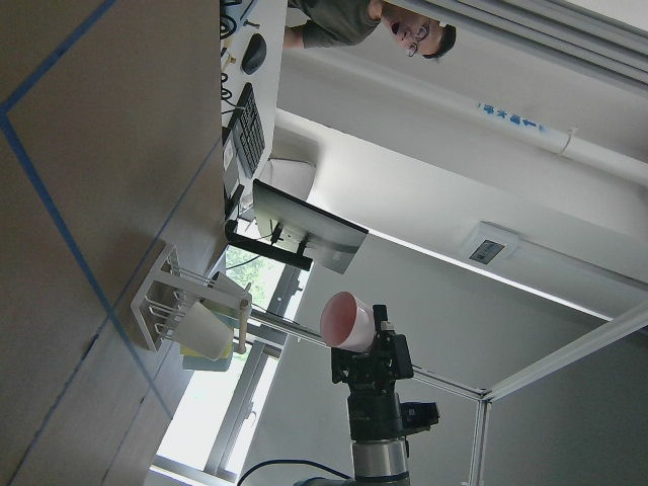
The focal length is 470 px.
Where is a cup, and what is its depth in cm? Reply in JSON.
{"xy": [347, 328], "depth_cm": 76.5}
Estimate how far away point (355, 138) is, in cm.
251.2
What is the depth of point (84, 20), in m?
0.405
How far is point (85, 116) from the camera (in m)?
0.445
